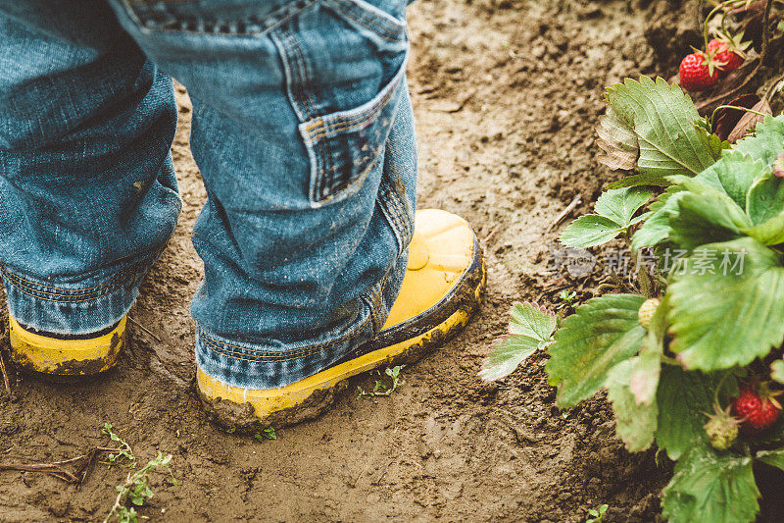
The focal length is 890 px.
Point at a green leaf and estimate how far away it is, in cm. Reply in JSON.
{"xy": [655, 130], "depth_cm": 47.8}
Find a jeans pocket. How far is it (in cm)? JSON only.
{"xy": [350, 143], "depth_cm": 39.3}
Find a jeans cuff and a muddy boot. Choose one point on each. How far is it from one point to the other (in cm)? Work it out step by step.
Jeans cuff: at (294, 357), depth ≈ 48.5 cm
Muddy boot: at (396, 342), depth ≈ 52.3 cm
Offset across the image ≈ 5.6 cm
Depth offset = 52.3 − 48.5 = 3.8 cm
Straight-line distance = √(offset across the image² + depth offset²) = √(5.6² + 3.8²) = 6.8 cm
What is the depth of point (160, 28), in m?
0.349
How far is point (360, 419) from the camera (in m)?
0.508
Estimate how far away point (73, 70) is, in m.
0.413
